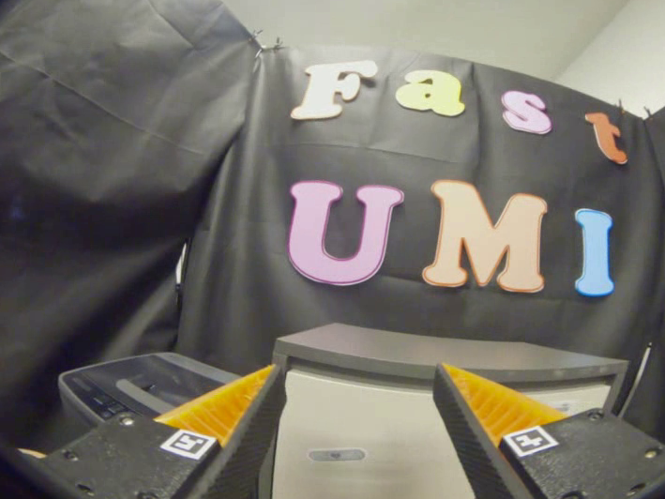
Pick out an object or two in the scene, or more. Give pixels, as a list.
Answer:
- dark grey box (135,389)
- washing machine (360,454)

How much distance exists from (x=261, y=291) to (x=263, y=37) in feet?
3.956

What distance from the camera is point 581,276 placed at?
56.0 cm

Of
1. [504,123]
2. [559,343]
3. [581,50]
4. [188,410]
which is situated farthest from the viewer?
[581,50]

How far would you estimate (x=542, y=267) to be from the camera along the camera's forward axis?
578 millimetres

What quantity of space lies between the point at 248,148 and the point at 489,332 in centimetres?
76.8

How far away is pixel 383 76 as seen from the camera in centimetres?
75.2

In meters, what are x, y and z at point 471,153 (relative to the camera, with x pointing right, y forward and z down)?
(0.334, 0.663, -0.271)

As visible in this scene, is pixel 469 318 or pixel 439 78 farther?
pixel 439 78

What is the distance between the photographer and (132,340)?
60.7 centimetres

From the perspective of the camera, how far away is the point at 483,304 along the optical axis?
584mm

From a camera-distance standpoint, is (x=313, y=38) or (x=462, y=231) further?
(x=313, y=38)

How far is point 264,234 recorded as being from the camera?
0.703 m

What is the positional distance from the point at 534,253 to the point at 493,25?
4.323 ft

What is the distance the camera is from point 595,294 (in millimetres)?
544

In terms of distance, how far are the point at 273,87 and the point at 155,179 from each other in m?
0.463

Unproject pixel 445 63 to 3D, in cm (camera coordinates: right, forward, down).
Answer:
(33.5, 74.3, -67.0)

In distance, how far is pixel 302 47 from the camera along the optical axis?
823mm
